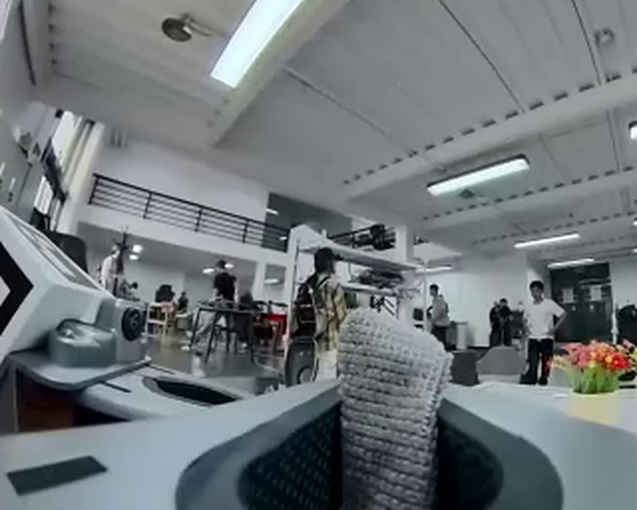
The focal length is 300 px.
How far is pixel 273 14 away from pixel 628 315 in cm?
431.4

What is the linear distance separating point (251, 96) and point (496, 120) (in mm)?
2355

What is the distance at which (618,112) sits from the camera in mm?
1837

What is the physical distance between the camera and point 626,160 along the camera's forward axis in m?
2.464

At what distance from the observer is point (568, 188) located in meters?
3.364

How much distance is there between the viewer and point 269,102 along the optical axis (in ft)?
9.117

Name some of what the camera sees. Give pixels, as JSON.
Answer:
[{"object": "grey cloth", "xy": [393, 389]}]

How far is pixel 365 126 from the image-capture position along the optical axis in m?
2.965

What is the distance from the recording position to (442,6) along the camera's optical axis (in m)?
1.477

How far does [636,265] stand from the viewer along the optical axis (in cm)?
374.3

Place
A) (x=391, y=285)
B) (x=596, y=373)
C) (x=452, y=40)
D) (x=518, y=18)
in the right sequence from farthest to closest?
(x=391, y=285) → (x=452, y=40) → (x=518, y=18) → (x=596, y=373)

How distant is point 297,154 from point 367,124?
110.2 cm

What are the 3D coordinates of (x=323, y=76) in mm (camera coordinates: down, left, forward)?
(-1523, 2, 2337)

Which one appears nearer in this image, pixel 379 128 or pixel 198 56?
pixel 198 56

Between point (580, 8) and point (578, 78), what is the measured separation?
2.419ft

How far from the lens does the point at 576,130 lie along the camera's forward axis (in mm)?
2275

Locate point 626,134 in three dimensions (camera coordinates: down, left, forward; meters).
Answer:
(-1.295, -3.305, 2.060)

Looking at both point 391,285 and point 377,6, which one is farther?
point 391,285
